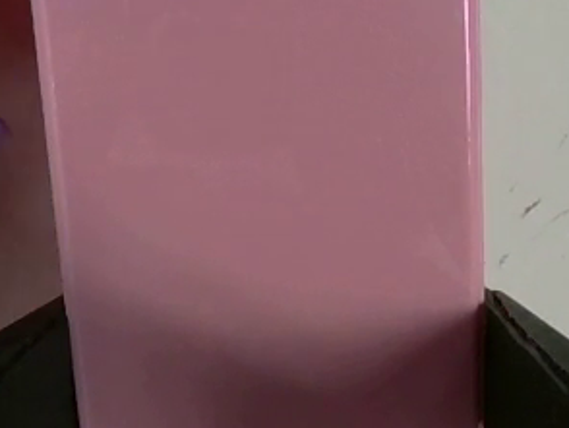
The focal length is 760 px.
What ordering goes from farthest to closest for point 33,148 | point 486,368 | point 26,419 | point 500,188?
point 500,188, point 33,148, point 486,368, point 26,419

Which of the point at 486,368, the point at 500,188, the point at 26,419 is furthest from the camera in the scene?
the point at 500,188

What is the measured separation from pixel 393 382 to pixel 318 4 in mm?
63

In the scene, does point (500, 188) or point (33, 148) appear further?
point (500, 188)

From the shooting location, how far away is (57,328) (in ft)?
0.399

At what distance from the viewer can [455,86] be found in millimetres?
122

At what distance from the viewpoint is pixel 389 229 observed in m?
0.123

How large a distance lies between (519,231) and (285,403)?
208mm

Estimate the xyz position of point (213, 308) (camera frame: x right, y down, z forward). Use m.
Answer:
(-0.011, 0.015, 0.122)

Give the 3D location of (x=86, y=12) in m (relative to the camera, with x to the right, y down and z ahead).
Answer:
(-0.029, -0.030, 0.115)

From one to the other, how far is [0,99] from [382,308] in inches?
4.21

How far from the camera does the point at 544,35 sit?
0.960ft

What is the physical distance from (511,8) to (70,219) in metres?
0.213

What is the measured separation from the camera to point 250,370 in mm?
124

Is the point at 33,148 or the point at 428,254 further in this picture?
the point at 33,148

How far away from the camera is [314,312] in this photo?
0.405 feet

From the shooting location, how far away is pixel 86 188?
0.388 ft

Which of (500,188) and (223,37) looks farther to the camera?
(500,188)

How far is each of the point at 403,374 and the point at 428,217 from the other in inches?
1.05

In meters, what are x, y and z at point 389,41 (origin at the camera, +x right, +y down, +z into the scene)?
(0.017, -0.027, 0.119)

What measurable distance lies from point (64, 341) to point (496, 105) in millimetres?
207

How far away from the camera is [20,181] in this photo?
0.185m

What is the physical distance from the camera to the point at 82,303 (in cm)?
12.0
